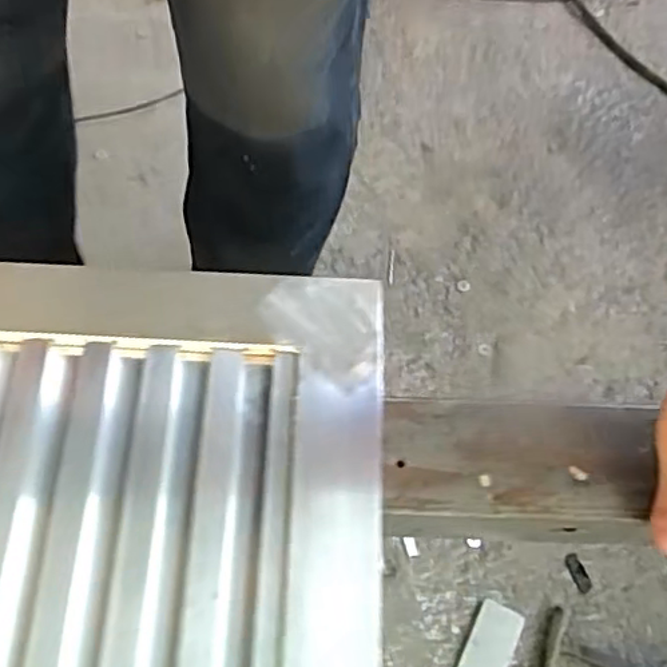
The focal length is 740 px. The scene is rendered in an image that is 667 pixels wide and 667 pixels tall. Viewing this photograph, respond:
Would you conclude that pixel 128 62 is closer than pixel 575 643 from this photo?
No

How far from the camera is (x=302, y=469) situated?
428mm

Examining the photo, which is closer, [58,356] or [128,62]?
[58,356]

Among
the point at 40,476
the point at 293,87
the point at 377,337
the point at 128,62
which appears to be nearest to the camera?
the point at 40,476

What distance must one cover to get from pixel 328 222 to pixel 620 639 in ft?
1.92

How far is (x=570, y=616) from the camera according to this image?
879 mm

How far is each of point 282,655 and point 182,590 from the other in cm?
6.4

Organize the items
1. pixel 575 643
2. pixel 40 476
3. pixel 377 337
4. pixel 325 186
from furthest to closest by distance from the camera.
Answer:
pixel 575 643
pixel 325 186
pixel 377 337
pixel 40 476

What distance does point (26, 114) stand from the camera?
64.0 centimetres

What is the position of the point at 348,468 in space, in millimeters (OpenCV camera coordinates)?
(7, 79, 428)

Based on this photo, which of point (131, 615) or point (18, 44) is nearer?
point (131, 615)

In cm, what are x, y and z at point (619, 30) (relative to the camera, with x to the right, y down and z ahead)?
(47.1, -50.2, 131.1)

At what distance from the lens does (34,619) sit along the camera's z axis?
15.15 inches

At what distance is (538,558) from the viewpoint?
2.995 feet

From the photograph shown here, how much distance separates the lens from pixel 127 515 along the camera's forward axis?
415 millimetres

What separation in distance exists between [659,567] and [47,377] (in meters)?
0.79

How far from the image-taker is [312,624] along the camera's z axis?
0.39m

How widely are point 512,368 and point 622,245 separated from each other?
0.860 ft

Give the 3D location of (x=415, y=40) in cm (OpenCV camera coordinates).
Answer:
(13.0, -48.2, 127.5)

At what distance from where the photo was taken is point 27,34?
548mm

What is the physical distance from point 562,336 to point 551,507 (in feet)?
1.99

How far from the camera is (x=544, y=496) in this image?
1.586 ft

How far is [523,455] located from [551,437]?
24 mm
